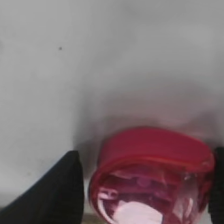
Figure out the distance from the fingertips to the sharpener seen at (149, 185). No need to be exact.
2 centimeters

